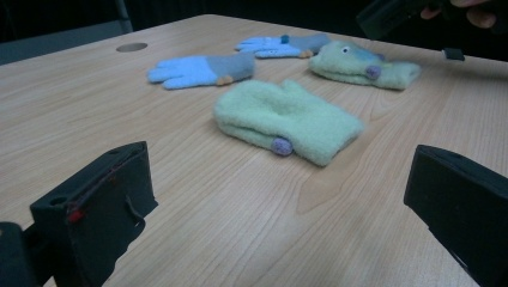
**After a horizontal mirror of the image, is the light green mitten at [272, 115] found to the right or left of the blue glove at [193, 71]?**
Left.

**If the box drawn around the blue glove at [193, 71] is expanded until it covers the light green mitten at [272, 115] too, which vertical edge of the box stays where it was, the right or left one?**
Left.

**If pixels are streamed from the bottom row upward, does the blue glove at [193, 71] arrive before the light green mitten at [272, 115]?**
No.

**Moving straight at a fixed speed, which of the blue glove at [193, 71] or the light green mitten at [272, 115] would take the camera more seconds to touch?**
The blue glove.

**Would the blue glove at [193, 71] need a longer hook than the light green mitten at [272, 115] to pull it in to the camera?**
Yes.

